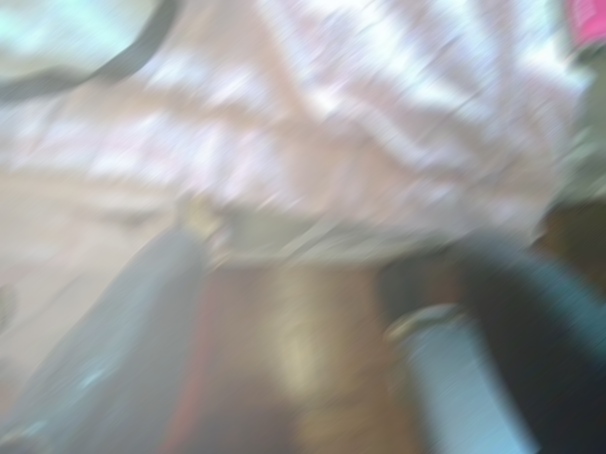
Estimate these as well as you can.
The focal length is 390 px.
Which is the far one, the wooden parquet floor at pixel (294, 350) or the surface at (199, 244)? the wooden parquet floor at pixel (294, 350)
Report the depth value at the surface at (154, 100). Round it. 8in
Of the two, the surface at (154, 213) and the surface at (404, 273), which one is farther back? the surface at (404, 273)
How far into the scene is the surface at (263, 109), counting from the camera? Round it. 9in
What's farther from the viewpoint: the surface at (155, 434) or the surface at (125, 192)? the surface at (125, 192)
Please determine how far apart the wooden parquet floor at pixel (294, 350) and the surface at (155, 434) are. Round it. 25in
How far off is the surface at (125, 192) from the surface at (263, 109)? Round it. 4in
